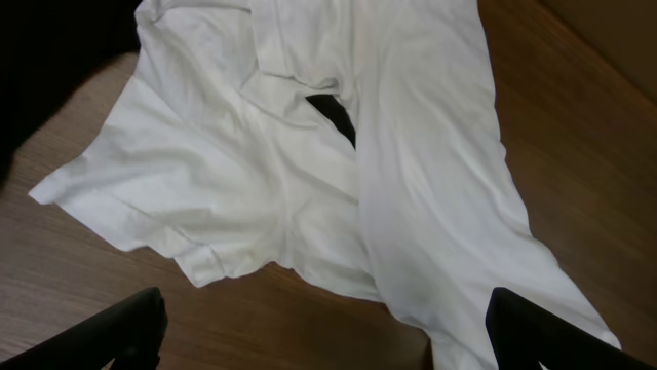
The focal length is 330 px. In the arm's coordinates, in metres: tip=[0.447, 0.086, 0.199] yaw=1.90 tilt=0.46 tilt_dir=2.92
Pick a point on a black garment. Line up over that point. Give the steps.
Black garment: at (51, 51)
Spot straight below the gripper: (268, 207)
Error right in the image ≈ -0.158 m
Error up in the image ≈ 0.120 m
Image right, in the arm's axes = (cos(yaw), sin(yaw)) = (cos(1.90), sin(1.90)) = (-0.323, 0.946)
Image up, in the arm's axes = (-sin(yaw), cos(yaw)) = (-0.946, -0.323)
Move = error right · image right + error up · image up = -0.158 · (-0.323, 0.946) + 0.120 · (-0.946, -0.323) = (-0.062, -0.188) m
Target = tip + move = (0.447, 0.086) + (-0.062, -0.188) = (0.385, -0.102) m
Distance to move = √((-0.062)² + (-0.188)²) = 0.198 m
Lined up already (within 0.02 m)? 0.198 ≥ 0.02, so no
